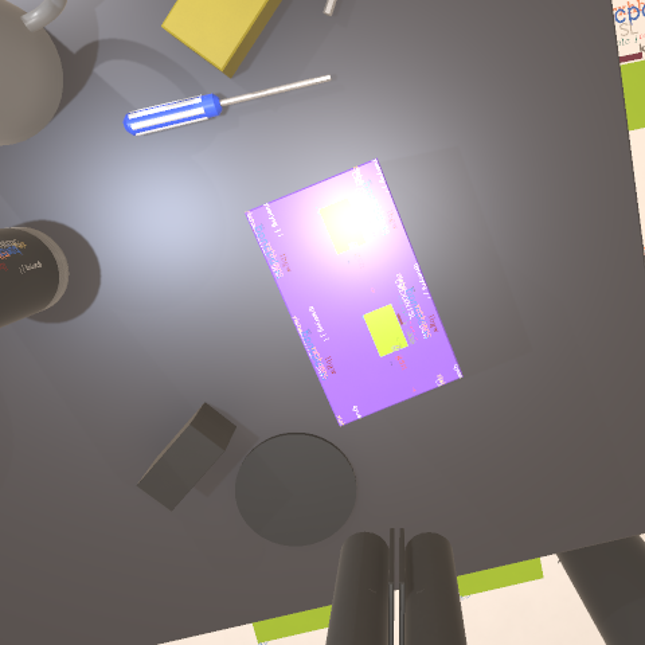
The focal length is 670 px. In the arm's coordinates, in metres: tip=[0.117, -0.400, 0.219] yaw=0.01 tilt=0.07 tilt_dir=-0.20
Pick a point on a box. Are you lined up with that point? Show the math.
Box: pixel (355, 292)
Spot straight below the gripper: (365, 303)
Offset right in the picture ≈ -0.006 m
Offset up in the picture ≈ 0.006 m
Picture right, in the arm's axes = (cos(yaw), sin(yaw)) = (cos(0.01), sin(0.01)) = (1.000, 0.010)
Picture up, in the arm's axes = (-sin(yaw), cos(yaw)) = (-0.010, 1.000)
Move = offset right × picture right + offset up × picture up = -0.006 × (1.000, 0.010) + 0.006 × (-0.010, 1.000) = (-0.006, 0.006) m
New position = tip + move = (0.117, -0.400) + (-0.006, 0.006) = (0.111, -0.394) m
Length of the move = √((-0.006)² + 0.006²) = 0.008 m
Lined up (within 0.02 m)? 0.008 < 0.02, so yes
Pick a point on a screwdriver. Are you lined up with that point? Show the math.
Screwdriver: pixel (196, 109)
Spot straight below the gripper: (365, 303)
Offset right in the picture ≈ -0.102 m
Offset up in the picture ≈ 0.107 m
Picture right, in the arm's axes = (cos(yaw), sin(yaw)) = (cos(0.01), sin(0.01)) = (1.000, 0.010)
Picture up, in the arm's axes = (-sin(yaw), cos(yaw)) = (-0.010, 1.000)
Move = offset right × picture right + offset up × picture up = -0.102 × (1.000, 0.010) + 0.107 × (-0.010, 1.000) = (-0.103, 0.106) m
New position = tip + move = (0.117, -0.400) + (-0.103, 0.106) = (0.014, -0.294) m
Length of the move = √((-0.103)² + 0.106²) = 0.148 m
Lined up (within 0.02 m)? 0.148 ≥ 0.02, so no
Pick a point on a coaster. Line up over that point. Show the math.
Coaster: pixel (296, 489)
Spot straight below the gripper: (365, 303)
Offset right in the picture ≈ -0.048 m
Offset up in the picture ≈ -0.152 m
Picture right, in the arm's axes = (cos(yaw), sin(yaw)) = (cos(0.01), sin(0.01)) = (1.000, 0.010)
Picture up, in the arm's axes = (-sin(yaw), cos(yaw)) = (-0.010, 1.000)
Move = offset right × picture right + offset up × picture up = -0.048 × (1.000, 0.010) + (-0.152) × (-0.010, 1.000) = (-0.046, -0.152) m
New position = tip + move = (0.117, -0.400) + (-0.046, -0.152) = (0.071, -0.552) m
Length of the move = √((-0.046)² + (-0.152)²) = 0.159 m
Already lined up (within 0.02 m)? 0.159 ≥ 0.02, so no
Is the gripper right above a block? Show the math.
Block: pixel (187, 457)
Spot straight below the gripper: (365, 303)
Offset right in the picture ≈ -0.112 m
Offset up in the picture ≈ -0.109 m
Picture right, in the arm's axes = (cos(yaw), sin(yaw)) = (cos(0.01), sin(0.01)) = (1.000, 0.010)
Picture up, in the arm's axes = (-sin(yaw), cos(yaw)) = (-0.010, 1.000)
Move = offset right × picture right + offset up × picture up = -0.112 × (1.000, 0.010) + (-0.109) × (-0.010, 1.000) = (-0.111, -0.110) m
New position = tip + move = (0.117, -0.400) + (-0.111, -0.110) = (0.006, -0.510) m
Length of the move = √((-0.111)² + (-0.110)²) = 0.156 m
Lined up (within 0.02 m)? 0.156 ≥ 0.02, so no
